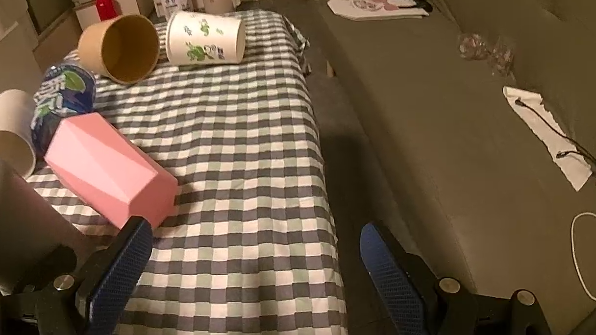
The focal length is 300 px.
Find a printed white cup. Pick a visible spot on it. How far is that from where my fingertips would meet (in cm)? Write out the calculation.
Where the fingertips would meet: pixel (260, 222), depth ≈ 12.9 cm
Printed white cup: pixel (203, 38), depth ≈ 32.0 cm
Forward = object depth - fingertip depth = 32.0 - 12.9 = 19.1 cm
Right of the fingertips ≈ -6.1 cm
Down from the fingertips ≈ -14.8 cm
Straight-line distance = √(forward² + right² + down²) = √(19.1² + (-6.1)² + (-14.8)²) = 24.9 cm
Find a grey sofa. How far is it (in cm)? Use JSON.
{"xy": [499, 81], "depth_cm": 59.6}
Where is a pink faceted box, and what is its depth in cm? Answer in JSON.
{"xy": [110, 173], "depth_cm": 18.0}
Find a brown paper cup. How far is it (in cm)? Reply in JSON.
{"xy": [120, 48], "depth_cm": 36.4}
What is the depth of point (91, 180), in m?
0.18
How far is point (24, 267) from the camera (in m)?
0.11
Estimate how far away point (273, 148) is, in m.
0.25
